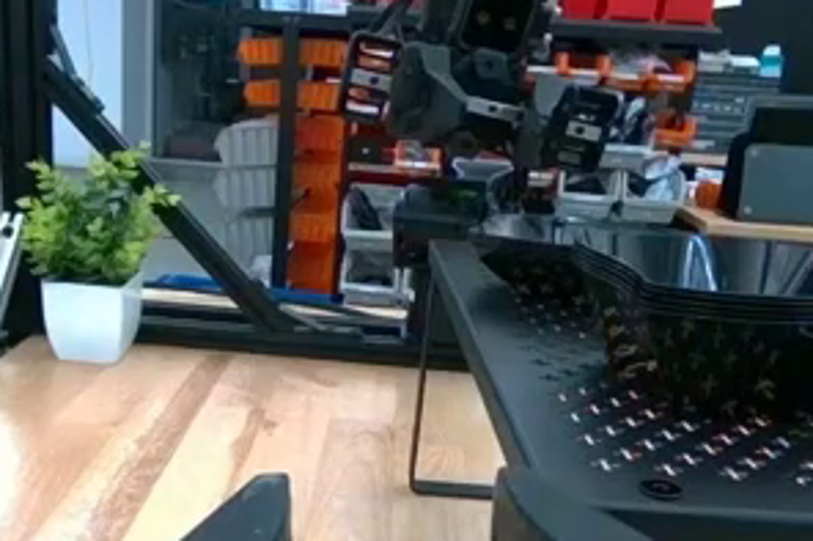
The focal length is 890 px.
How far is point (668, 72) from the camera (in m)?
2.093
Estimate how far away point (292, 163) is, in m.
2.687
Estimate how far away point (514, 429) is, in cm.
23.8
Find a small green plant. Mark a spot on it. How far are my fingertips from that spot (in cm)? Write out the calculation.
Where the fingertips would meet: at (384, 506), depth ≈ 10.9 cm
Small green plant: at (89, 215), depth ≈ 68.6 cm
Forward = object depth - fingertip depth = 68.6 - 10.9 = 57.7 cm
Right of the fingertips ≈ -17.1 cm
Down from the fingertips ≈ -12.5 cm
Distance = √(forward² + right² + down²) = √(57.7² + (-17.1)² + (-12.5)²) = 61.5 cm
